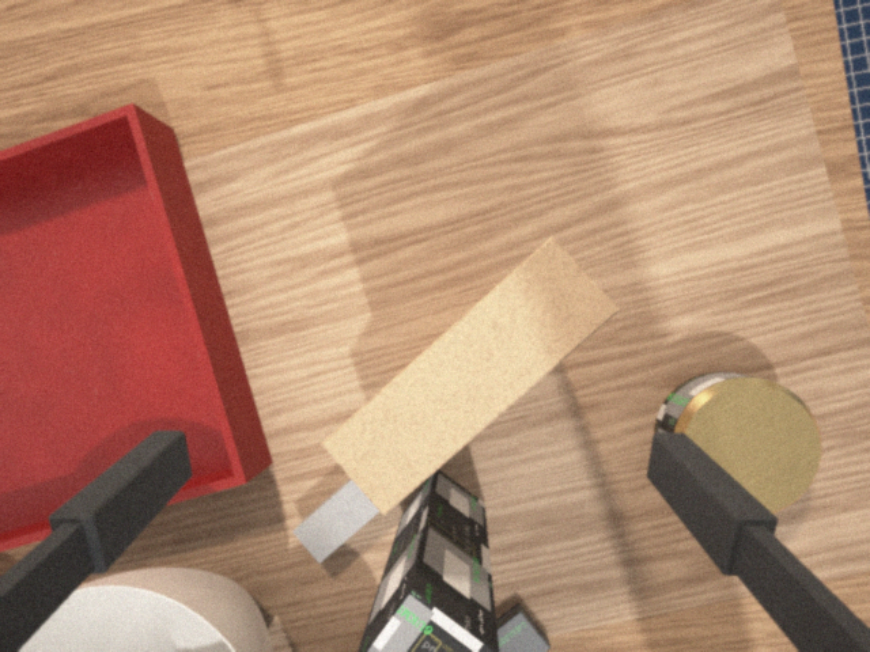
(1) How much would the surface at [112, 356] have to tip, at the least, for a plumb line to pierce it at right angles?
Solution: 0 degrees
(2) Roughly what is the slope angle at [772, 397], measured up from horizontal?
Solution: 1 degree
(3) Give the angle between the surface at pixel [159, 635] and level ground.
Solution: 50 degrees
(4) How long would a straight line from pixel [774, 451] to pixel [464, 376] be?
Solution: 22.1 cm
